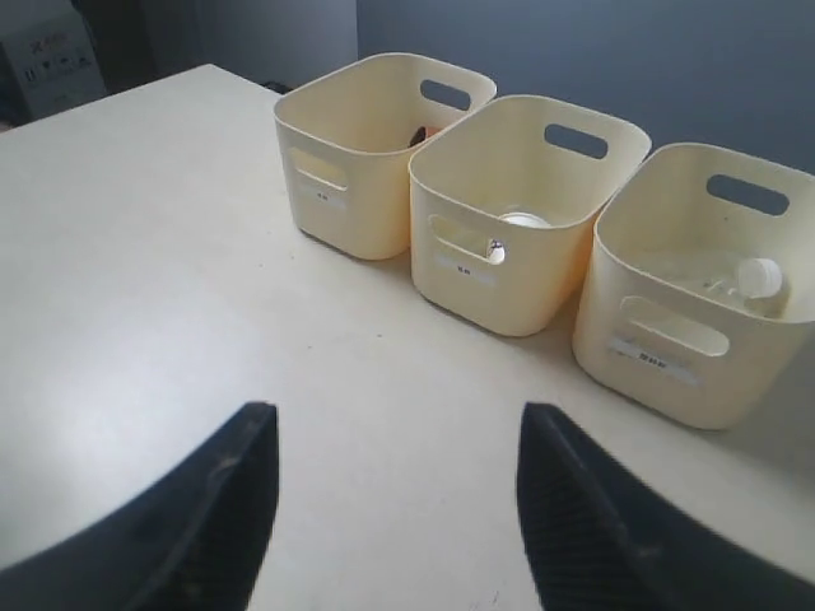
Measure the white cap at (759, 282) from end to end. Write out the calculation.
Real size: about 4.1 cm
Edge pixels: (759, 259), (759, 298)
Size in pixels = 298 - 259 = 39 px
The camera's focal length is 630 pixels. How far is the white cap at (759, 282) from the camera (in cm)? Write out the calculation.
Depth = focal length * real size / size in pixels = 630 * 4.1 / 39 = 66.2 cm
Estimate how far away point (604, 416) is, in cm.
53.9
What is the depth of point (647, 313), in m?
0.609
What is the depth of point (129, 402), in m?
0.536
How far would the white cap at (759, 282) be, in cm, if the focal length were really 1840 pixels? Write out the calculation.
Depth = focal length * real size / size in pixels = 1840 * 4.1 / 39 = 193.4 cm
